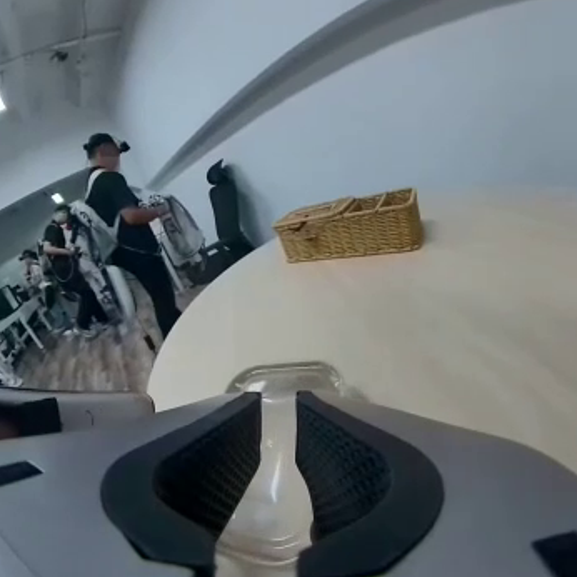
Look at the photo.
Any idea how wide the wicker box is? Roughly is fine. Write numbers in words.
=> twelve centimetres
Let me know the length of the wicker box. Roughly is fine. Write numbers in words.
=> twenty-nine centimetres
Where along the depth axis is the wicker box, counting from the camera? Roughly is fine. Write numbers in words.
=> forty-five centimetres
